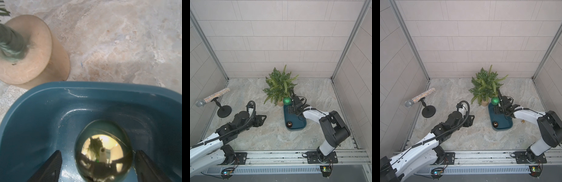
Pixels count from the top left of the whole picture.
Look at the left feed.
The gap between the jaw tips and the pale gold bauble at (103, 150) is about 0.012 m.
